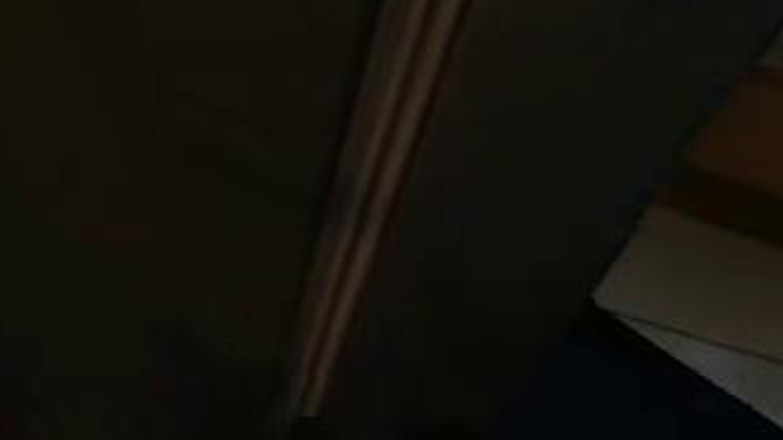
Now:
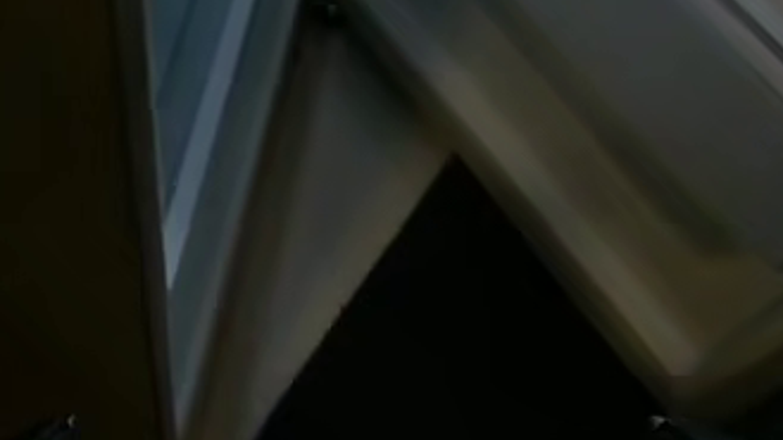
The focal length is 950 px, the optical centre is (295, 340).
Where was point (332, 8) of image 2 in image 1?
hidden
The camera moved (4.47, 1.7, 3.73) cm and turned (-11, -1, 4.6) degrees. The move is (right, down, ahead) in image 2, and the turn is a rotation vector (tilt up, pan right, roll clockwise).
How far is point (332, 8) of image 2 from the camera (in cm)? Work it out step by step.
Match in image 1: hidden, so can't triangulate
Estimated depth: about 85.2 cm
